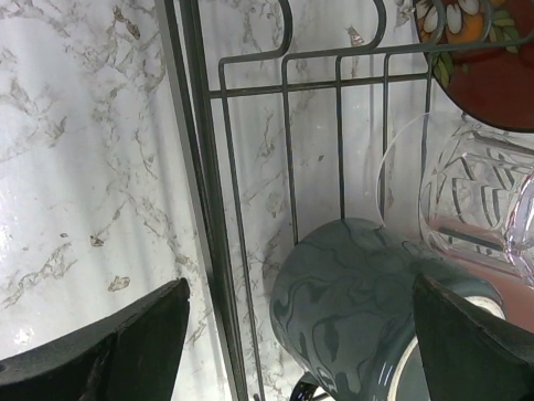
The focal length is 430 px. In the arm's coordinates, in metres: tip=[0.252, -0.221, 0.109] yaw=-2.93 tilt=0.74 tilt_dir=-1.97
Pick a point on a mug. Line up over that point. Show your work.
Mug: pixel (343, 310)
Spot straight below the gripper: (217, 223)
Offset right in the image ≈ 0.028 m
Offset up in the image ≈ -0.022 m
Image right, in the arm's axes = (cos(yaw), sin(yaw)) = (cos(-2.93), sin(-2.93)) = (-0.978, -0.210)
Image up, in the arm's axes = (-sin(yaw), cos(yaw)) = (0.210, -0.978)
Move = offset right × image right + offset up × image up = 0.028 × (-0.978, -0.210) + (-0.022) × (0.210, -0.978) = (-0.032, 0.016) m
Target = tip + move = (0.252, -0.221) + (-0.032, 0.016) = (0.220, -0.205) m
Distance to move = √((-0.032)² + 0.016²) = 0.036 m
Lined up to begin with (within 0.02 m)? 0.036 ≥ 0.02, so no
